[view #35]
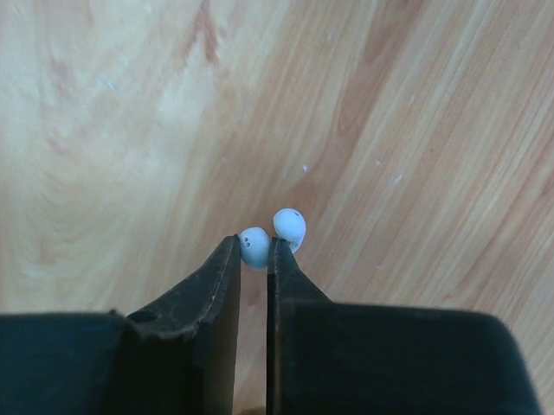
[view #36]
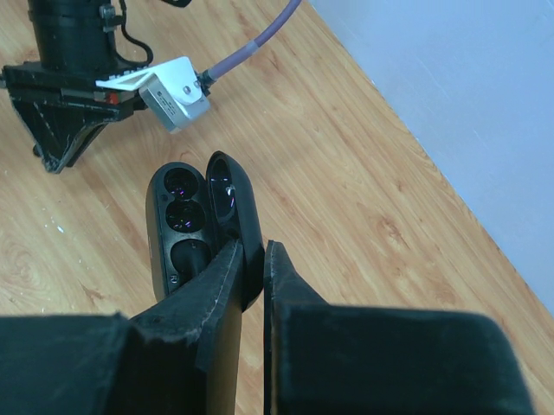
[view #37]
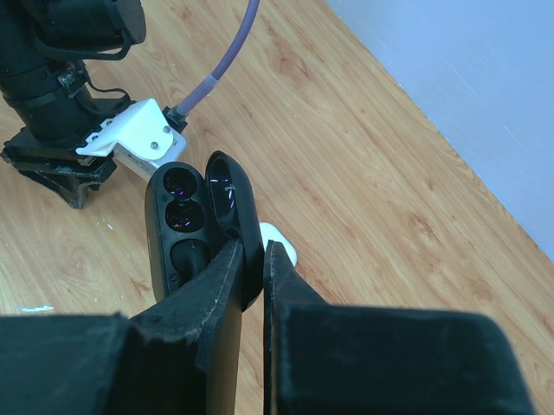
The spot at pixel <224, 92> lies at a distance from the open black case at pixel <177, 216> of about 40.1 cm.
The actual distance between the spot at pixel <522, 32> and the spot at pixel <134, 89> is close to 48.4 cm.
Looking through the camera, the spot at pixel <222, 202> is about 14.7 cm away.
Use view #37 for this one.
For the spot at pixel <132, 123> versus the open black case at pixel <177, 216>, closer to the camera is the open black case at pixel <177, 216>.
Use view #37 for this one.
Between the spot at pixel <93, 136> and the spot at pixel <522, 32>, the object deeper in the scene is the spot at pixel <522, 32>.
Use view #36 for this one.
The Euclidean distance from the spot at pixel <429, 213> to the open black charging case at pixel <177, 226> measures 48.9 cm.
